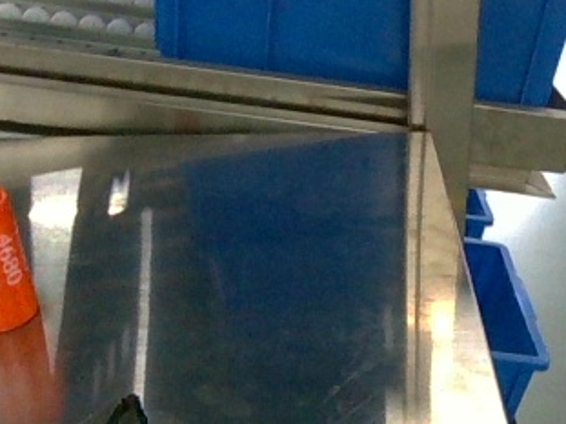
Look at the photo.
> Need the farther of the surface at <273, 332> and the surface at <97, 55> from the camera.
the surface at <97, 55>
> Need the farther of the surface at <455, 110> and the surface at <528, 333> from the camera.
the surface at <528, 333>
> Need the farther of the surface at <326, 33> and the surface at <428, 153> from the camera.
the surface at <326, 33>
> Estimate the camera's range to the surface at <384, 150>. (Unit: millimetres)
around 733 mm
> How long would a straight line from the surface at <428, 153> to the surface at <455, 110> be, in millimetres?
around 67 mm
> So how far is the surface at <384, 150> from the surface at <528, 333>, in millimetres?
around 544 mm
